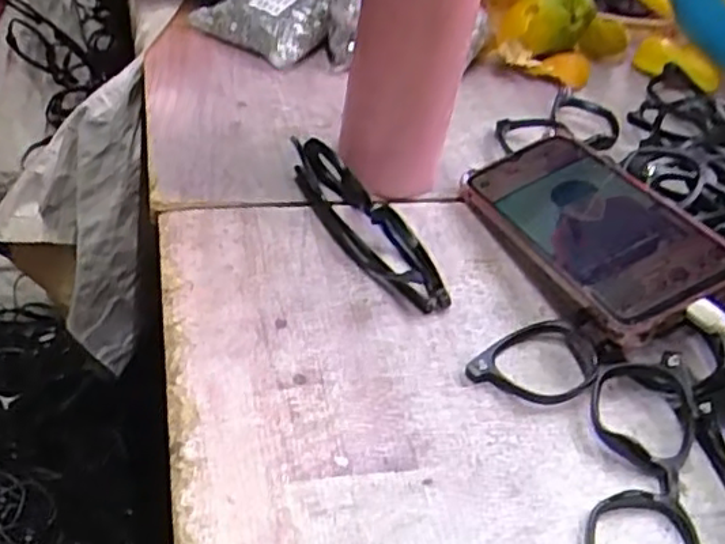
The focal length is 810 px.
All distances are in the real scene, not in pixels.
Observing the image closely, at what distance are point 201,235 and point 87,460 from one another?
0.438 meters

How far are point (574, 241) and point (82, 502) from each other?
562mm

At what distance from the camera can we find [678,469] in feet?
1.222

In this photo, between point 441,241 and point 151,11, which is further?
point 151,11

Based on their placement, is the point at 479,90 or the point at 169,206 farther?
the point at 479,90

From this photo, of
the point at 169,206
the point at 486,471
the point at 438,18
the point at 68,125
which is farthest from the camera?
the point at 68,125

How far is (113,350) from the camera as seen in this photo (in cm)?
75.4

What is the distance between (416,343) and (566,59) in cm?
35.5

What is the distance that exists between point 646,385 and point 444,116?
0.189m

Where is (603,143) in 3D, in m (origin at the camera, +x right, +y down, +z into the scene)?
(0.169, -0.090, 0.577)

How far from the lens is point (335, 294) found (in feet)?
1.416

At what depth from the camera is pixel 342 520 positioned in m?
0.334

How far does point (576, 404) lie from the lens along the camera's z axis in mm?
395

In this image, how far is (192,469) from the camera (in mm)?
341

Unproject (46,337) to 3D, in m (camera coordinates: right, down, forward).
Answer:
(-0.334, 0.070, 0.837)

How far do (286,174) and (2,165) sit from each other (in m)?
0.406

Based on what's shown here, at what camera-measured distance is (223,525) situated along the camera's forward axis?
326 mm

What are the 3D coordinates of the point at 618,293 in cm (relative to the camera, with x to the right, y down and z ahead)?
(13.0, 1.1, 41.8)

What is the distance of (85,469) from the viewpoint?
0.788 metres

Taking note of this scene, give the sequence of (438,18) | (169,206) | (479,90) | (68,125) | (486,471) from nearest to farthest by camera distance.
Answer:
(486,471)
(438,18)
(169,206)
(68,125)
(479,90)

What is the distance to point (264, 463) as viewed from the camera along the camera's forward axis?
349 millimetres

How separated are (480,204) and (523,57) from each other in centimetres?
19.7

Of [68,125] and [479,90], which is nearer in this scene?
[68,125]
